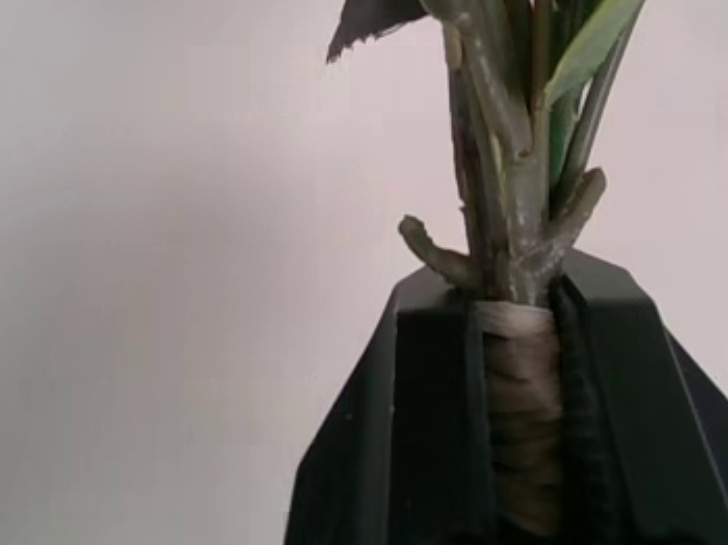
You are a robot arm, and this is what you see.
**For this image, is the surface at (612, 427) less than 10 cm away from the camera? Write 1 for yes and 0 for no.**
1

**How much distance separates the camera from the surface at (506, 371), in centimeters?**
7.5 cm

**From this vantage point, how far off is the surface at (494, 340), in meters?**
0.076 m

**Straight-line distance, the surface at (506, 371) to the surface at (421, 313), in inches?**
0.4 in

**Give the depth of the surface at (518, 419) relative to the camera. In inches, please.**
2.9 in

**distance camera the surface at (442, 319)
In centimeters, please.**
7.5 cm

